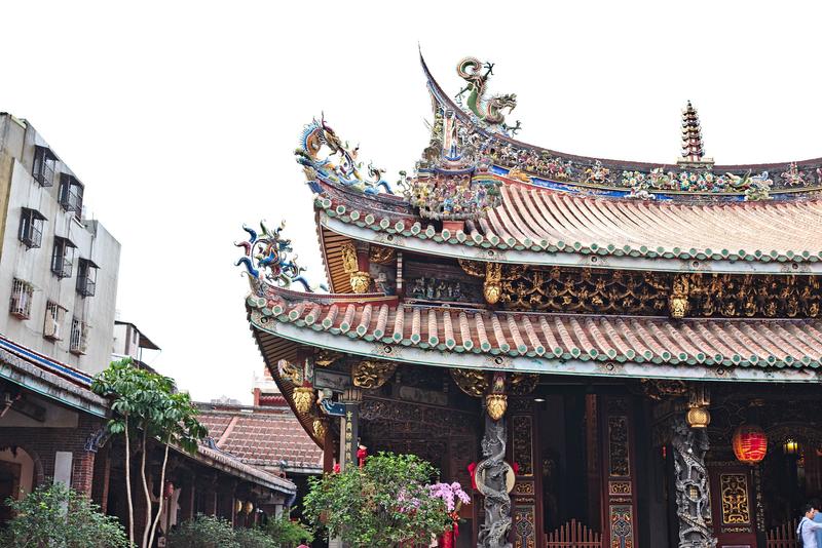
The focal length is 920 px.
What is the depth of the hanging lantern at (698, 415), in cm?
1202.3
